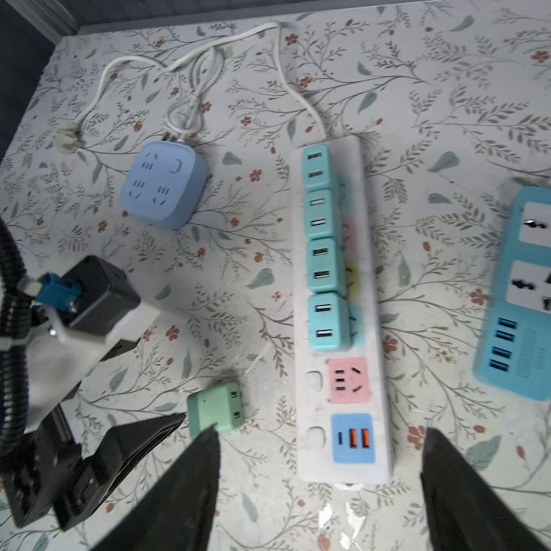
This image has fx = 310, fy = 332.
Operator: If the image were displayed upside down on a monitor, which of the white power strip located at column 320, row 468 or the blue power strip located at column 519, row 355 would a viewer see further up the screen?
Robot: the white power strip
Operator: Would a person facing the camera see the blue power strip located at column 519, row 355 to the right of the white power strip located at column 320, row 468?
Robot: no
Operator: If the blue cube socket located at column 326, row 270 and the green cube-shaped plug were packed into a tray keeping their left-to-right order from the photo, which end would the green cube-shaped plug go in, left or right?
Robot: left
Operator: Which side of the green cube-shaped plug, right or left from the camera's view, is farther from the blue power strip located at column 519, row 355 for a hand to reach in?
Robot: left
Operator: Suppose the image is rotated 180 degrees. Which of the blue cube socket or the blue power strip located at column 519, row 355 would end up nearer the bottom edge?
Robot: the blue cube socket
